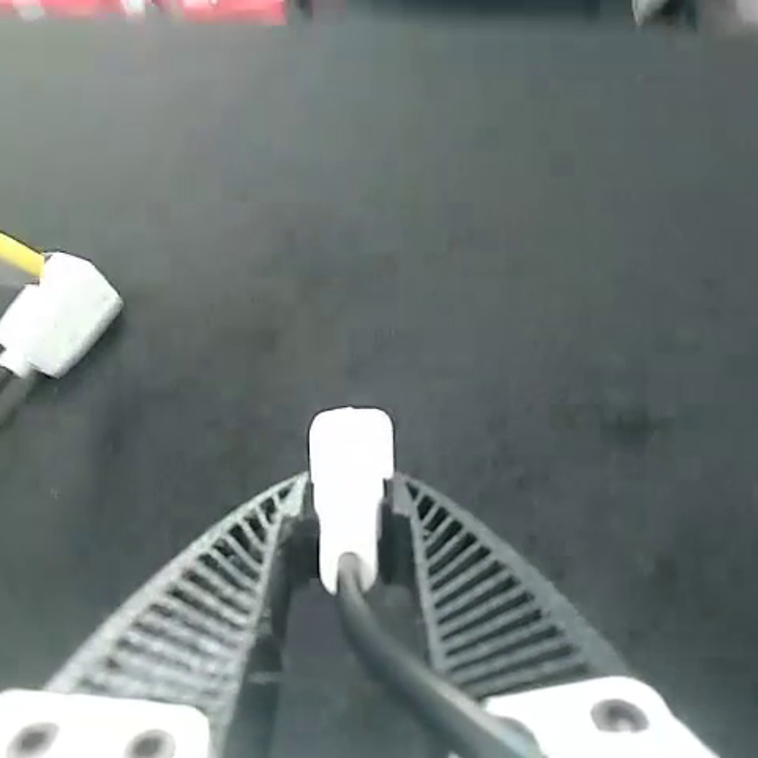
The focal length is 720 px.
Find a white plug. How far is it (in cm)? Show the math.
Position in the image: (351, 438)
Edge pixels: (313, 500), (381, 500)
Span in pixels = 381 - 313 = 68 px
Physical span ≈ 1.2 cm
Depth = focal length · physical span / span in pixels = 720 · 1.2 / 68 = 12.7 cm
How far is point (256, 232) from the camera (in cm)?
33.8
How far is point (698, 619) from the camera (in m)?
0.208
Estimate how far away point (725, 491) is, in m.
0.225
